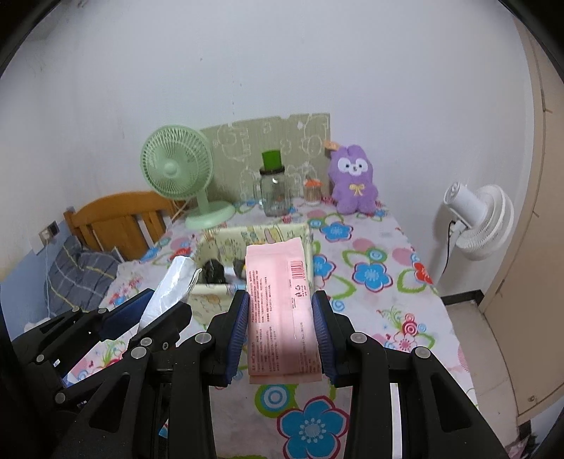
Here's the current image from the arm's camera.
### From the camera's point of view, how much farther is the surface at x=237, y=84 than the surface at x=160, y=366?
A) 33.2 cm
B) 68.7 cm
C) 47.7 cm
C)

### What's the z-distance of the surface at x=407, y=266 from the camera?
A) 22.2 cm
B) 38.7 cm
B)

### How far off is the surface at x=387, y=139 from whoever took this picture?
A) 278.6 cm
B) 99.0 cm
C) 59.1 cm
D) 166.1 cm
C)

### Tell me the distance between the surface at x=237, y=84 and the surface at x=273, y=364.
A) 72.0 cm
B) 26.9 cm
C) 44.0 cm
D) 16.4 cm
A)

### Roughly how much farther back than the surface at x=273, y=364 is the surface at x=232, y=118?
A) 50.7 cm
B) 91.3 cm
A)

